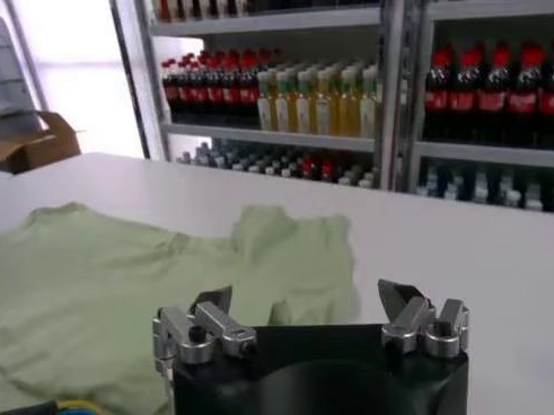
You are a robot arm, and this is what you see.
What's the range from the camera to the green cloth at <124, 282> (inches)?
18.0

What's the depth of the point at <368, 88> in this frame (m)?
1.102

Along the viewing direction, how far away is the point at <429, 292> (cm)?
38.9

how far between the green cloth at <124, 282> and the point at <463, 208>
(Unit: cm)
47.9

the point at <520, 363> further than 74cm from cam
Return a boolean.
False

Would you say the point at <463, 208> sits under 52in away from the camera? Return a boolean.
True

